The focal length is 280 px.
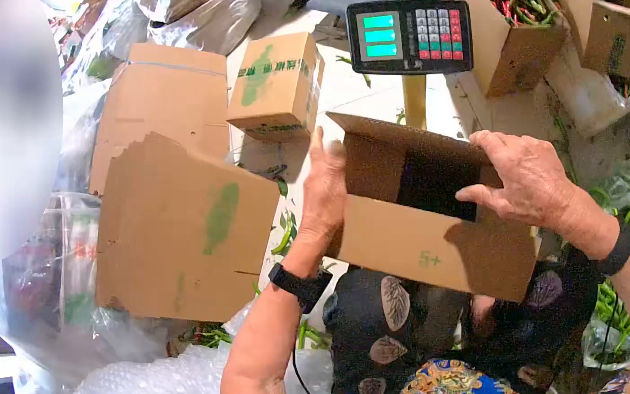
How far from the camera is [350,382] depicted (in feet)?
1.07

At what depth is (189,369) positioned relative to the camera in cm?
53.9

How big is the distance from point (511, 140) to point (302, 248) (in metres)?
0.27

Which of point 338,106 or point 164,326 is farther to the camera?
point 338,106

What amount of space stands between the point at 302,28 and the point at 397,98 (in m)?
0.50

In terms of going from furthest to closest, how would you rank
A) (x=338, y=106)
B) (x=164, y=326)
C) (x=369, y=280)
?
1. (x=338, y=106)
2. (x=164, y=326)
3. (x=369, y=280)

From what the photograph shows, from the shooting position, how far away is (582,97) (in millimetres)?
524

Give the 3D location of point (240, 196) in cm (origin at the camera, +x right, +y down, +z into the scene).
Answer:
(-21.2, -0.3, 76.5)

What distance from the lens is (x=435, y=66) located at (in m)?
0.45

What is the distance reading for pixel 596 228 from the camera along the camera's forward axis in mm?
148

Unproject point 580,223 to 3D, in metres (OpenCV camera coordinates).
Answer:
(0.237, 0.022, 0.161)

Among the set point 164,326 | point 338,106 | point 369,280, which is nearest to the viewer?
point 369,280

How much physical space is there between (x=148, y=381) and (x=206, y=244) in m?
0.41

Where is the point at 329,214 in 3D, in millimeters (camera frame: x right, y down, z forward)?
(17, 21, 327)

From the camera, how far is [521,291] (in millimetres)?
273

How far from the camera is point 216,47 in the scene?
39.90 inches

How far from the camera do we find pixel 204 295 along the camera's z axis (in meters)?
0.72

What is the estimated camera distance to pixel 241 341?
282mm

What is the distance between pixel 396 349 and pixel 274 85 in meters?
0.69

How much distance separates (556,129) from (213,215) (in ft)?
3.41

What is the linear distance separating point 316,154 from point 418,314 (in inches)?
19.53
